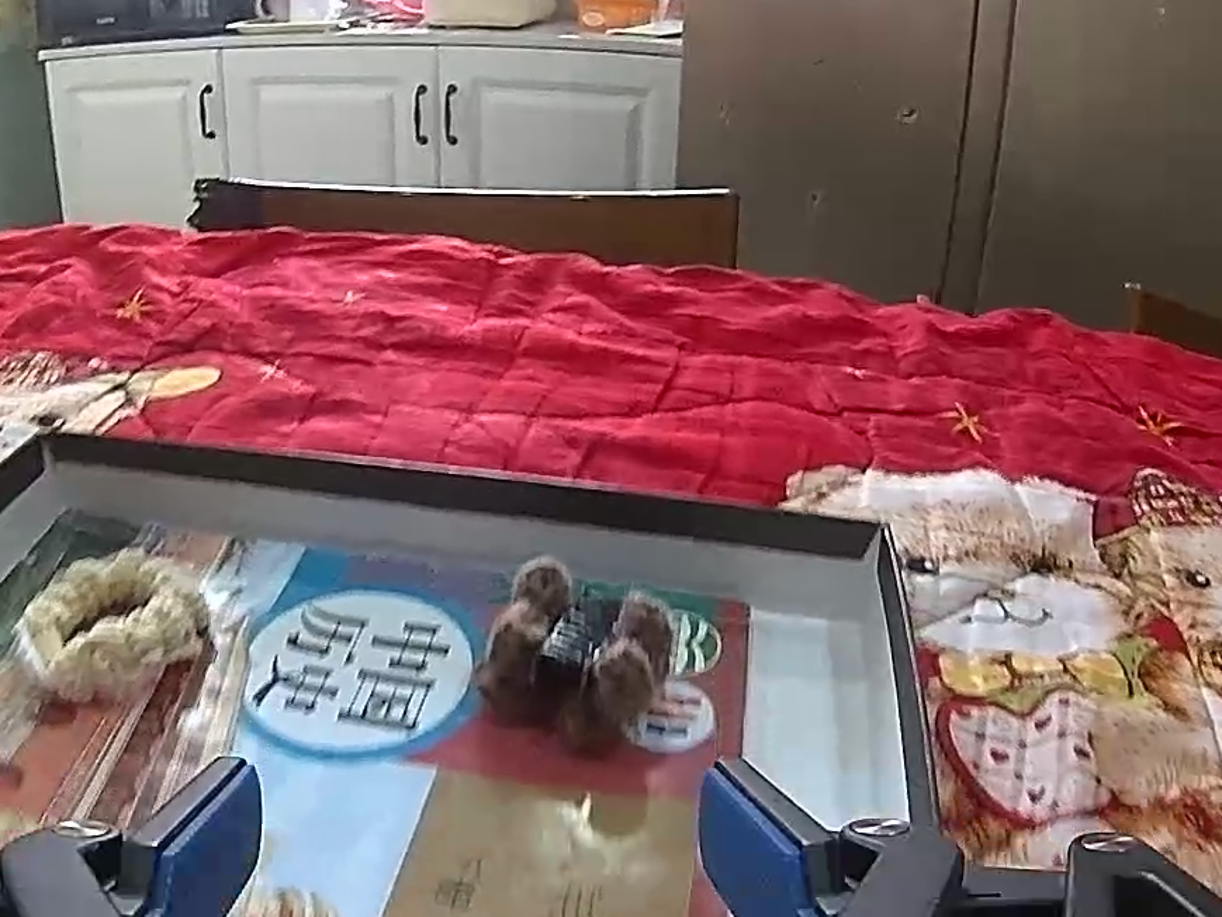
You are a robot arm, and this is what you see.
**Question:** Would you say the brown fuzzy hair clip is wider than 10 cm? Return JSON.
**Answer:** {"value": false}

